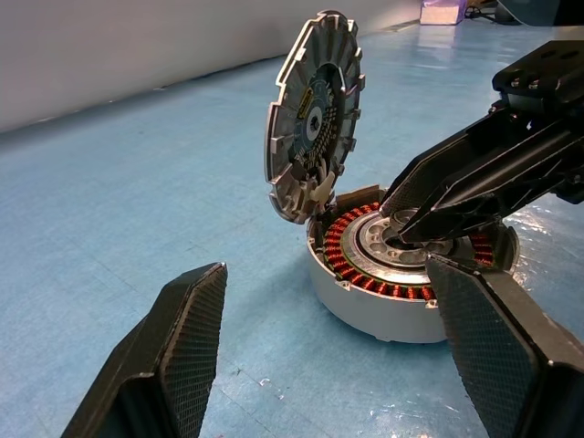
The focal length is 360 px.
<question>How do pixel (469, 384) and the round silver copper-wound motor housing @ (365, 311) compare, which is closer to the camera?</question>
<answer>Pixel (469, 384)</answer>
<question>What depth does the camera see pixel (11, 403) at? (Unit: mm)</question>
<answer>Around 151 millimetres</answer>
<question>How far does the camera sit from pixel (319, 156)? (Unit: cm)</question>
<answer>Around 18 centimetres</answer>
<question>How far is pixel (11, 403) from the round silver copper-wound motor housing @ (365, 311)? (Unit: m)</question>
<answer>Around 0.15 metres</answer>
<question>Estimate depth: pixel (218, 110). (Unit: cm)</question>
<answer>Around 46 centimetres</answer>
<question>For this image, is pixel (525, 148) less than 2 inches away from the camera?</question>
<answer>No</answer>
